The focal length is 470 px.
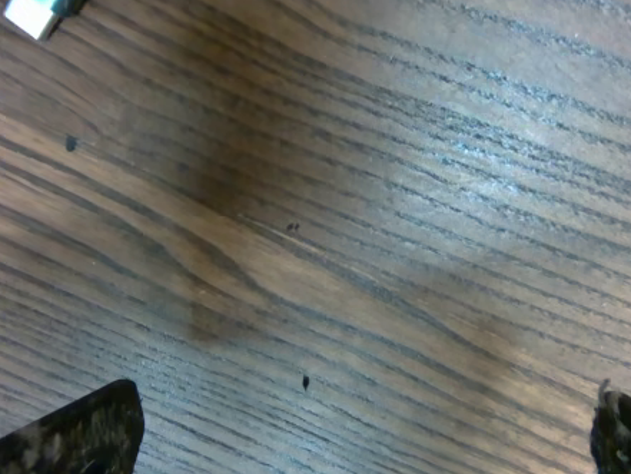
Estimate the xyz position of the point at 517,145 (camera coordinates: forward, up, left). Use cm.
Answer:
(10.7, 2.2, -4.8)

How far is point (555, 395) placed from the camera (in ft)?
0.397

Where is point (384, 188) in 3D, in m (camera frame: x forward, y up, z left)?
(0.110, 0.012, -0.017)

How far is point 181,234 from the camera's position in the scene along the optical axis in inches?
4.48

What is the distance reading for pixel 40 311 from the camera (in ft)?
0.391

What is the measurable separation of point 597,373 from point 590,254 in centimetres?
3.5

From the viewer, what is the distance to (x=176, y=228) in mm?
114

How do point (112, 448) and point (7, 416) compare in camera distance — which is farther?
point (7, 416)

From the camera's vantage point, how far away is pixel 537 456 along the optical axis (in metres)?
0.125

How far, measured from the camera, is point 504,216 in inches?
4.35

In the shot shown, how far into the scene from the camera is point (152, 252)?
11.5 cm

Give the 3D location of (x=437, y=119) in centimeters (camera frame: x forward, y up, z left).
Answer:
(10.6, 2.7, -2.8)

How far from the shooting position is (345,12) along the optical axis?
102 mm

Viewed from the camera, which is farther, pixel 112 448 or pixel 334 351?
pixel 334 351

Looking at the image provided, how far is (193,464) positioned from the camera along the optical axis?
128 millimetres

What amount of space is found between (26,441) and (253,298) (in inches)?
2.15

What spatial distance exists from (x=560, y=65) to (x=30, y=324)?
140 millimetres

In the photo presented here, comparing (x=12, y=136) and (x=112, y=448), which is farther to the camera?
(x=12, y=136)

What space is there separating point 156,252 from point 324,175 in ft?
0.143

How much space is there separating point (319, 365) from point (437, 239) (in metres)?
0.044
